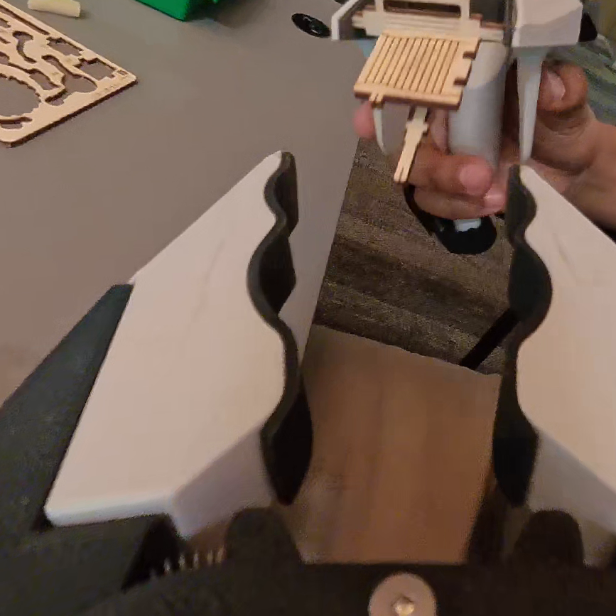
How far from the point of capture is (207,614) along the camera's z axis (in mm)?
57

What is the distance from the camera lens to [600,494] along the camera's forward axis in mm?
63

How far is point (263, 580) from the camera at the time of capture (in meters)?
0.058

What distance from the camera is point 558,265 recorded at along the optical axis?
0.091m

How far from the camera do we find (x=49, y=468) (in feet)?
0.249

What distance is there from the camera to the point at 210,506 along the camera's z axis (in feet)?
0.233

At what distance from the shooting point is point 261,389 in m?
0.080

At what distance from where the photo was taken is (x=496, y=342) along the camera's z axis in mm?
930
